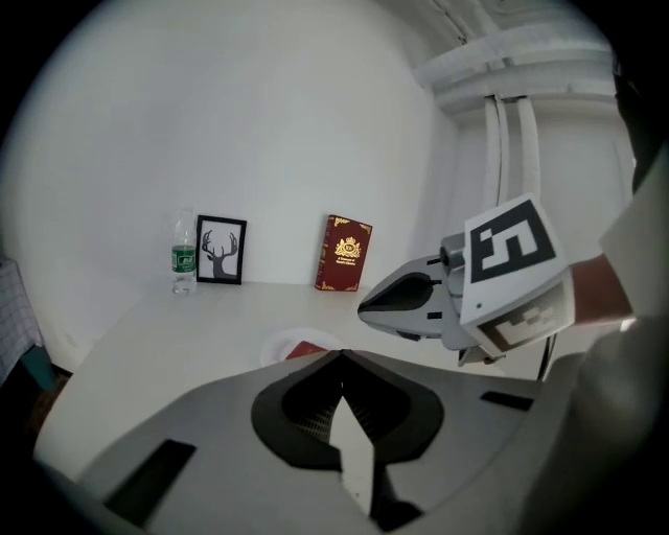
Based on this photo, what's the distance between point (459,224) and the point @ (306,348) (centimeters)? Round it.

107 cm

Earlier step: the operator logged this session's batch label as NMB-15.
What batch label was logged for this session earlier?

The batch label logged earlier was NMB-15.

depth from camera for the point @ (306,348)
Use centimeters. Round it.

24 cm

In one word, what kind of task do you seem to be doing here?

Manipulation

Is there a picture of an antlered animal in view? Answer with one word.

Yes

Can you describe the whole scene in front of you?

A white table stands against a plain white wall, with a green-labelled plastic bottle, a framed deer picture and a dark red book with gold decoration toward the back. Closer in, a reddish item rests on a white round dish, partly hidden by the gripper at the bottom of the view. Another gripper carrying black-and-white square markers reaches in from the right.

